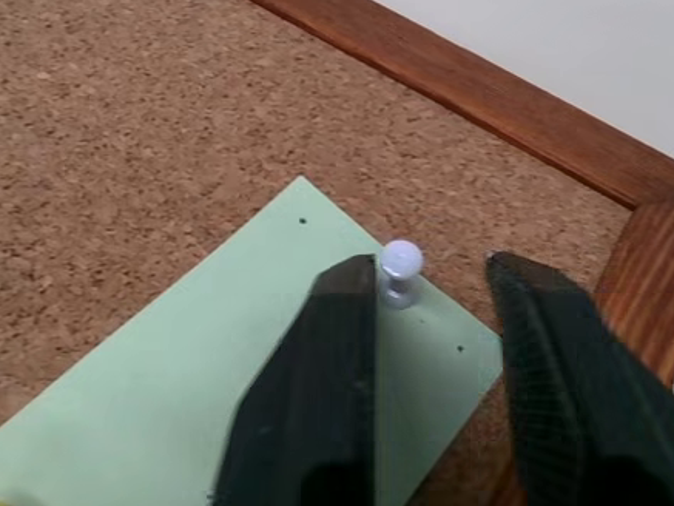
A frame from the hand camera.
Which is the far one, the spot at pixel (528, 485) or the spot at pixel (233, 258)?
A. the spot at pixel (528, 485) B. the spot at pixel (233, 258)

B.

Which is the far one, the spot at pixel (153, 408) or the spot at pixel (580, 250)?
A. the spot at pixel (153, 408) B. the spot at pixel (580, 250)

B.

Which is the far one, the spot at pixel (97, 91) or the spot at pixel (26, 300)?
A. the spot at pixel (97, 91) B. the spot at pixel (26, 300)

A.

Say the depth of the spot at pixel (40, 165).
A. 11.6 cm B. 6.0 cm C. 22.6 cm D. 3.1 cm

A.

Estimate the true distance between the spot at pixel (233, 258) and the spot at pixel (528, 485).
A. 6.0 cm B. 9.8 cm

A.

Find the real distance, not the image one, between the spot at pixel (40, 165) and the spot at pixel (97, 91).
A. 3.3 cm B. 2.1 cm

B.

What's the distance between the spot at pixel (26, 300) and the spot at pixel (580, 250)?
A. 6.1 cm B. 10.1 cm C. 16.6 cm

B.

